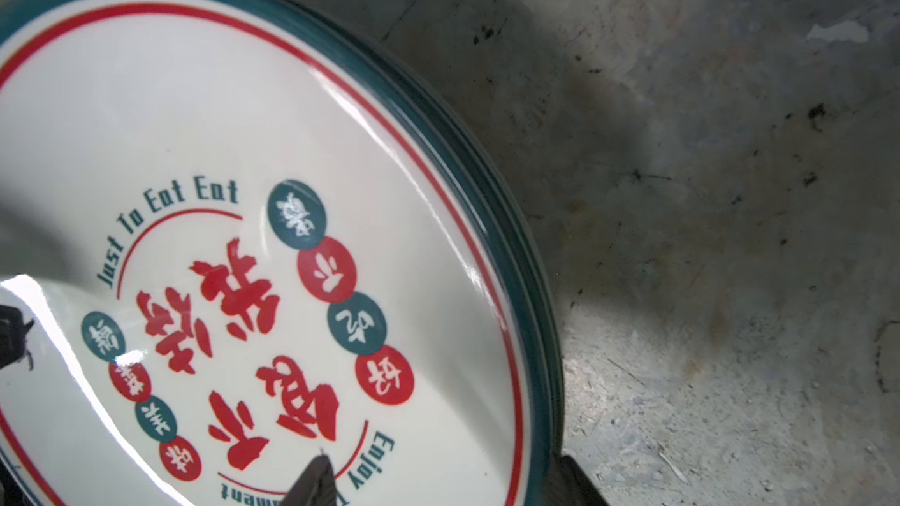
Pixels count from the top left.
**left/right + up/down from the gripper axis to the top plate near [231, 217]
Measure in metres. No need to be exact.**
To center the top plate near [231, 217] on the tool axis, the gripper moves 0.06 m to the left and 0.04 m up.

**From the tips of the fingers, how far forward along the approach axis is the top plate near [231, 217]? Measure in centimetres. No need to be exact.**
The axial distance from the jaws to the top plate near [231, 217] is 5 cm.

